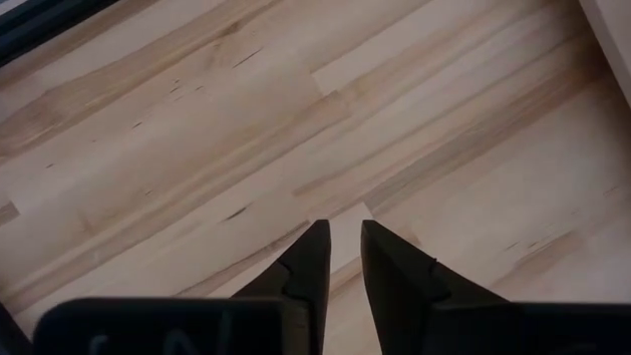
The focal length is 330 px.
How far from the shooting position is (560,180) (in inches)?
12.26

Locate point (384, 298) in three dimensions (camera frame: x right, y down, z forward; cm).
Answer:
(1.7, 3.0, 7.9)

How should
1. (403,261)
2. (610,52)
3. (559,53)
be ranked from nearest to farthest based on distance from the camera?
(403,261), (610,52), (559,53)

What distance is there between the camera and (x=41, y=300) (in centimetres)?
27.5

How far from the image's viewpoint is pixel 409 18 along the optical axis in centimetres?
29.3

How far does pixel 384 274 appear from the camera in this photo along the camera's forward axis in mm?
80

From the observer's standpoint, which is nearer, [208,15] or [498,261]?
[208,15]

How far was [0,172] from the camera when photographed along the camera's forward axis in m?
0.269

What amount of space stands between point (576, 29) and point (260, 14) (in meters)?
0.297

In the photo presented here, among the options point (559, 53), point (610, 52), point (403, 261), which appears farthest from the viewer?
point (559, 53)

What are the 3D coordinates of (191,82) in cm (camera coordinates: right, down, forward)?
(-10.7, -8.1, 27.9)

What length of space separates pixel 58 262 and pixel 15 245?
0.121 feet

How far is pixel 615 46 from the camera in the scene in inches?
10.39

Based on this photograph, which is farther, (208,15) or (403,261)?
(208,15)

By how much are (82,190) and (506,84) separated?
39.1cm

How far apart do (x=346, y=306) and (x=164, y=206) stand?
0.613 feet

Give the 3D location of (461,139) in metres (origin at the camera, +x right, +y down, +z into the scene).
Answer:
(0.136, -0.035, 0.301)

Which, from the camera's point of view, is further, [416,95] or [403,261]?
[416,95]

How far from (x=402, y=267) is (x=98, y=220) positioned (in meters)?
0.291

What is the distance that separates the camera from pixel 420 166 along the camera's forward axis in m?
0.299

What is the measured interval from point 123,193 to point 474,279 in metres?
0.329

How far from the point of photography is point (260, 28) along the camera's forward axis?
0.926 ft

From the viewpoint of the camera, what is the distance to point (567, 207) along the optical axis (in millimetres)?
313
